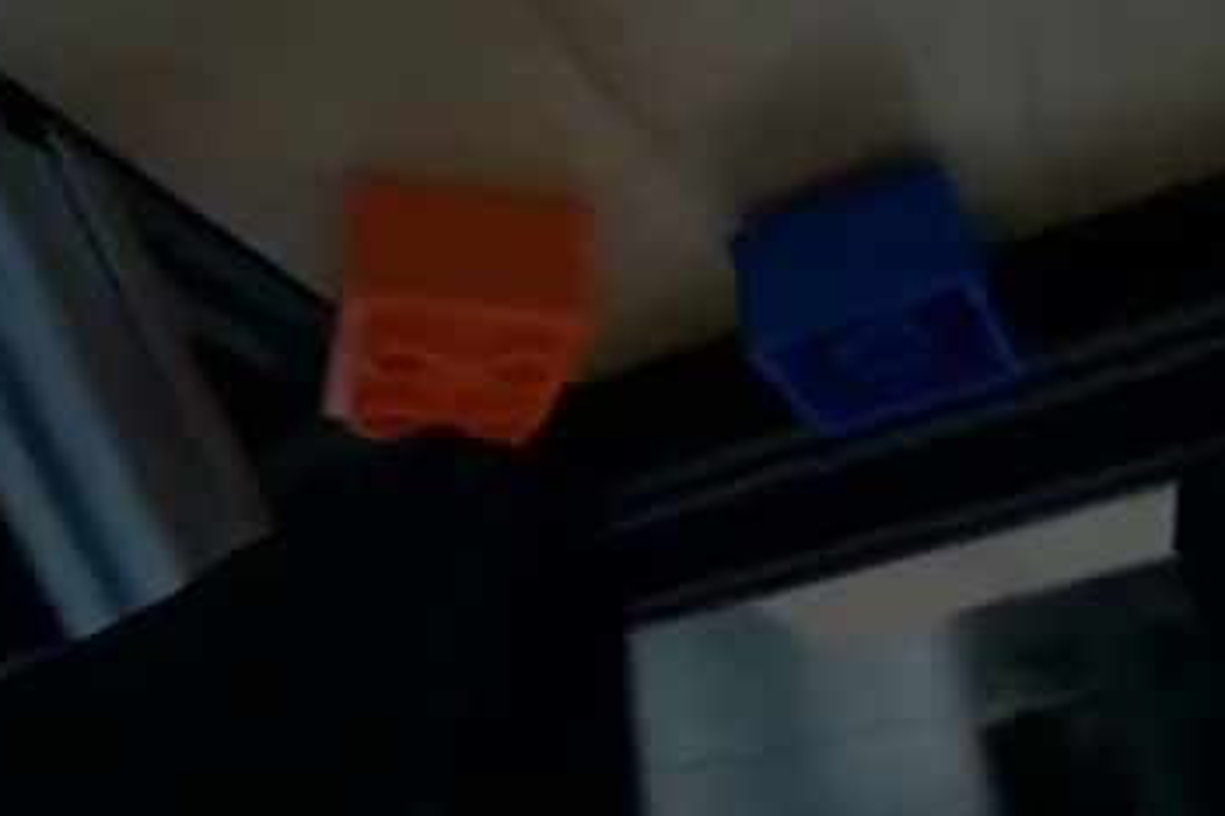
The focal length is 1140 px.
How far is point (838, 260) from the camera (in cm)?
16.1
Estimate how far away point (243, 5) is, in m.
0.122
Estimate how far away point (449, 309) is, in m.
0.146
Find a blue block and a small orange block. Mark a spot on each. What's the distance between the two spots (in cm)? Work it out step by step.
Blue block: pixel (869, 323), depth: about 16.4 cm
Small orange block: pixel (467, 288), depth: about 14.8 cm
Offset across the image: about 5.4 cm
Depth offset = 16.4 - 14.8 = 1.6 cm
Total distance = sqrt(offset across the image^2 + depth offset^2) = sqrt(5.4^2 + 1.6^2) = 5.6 cm
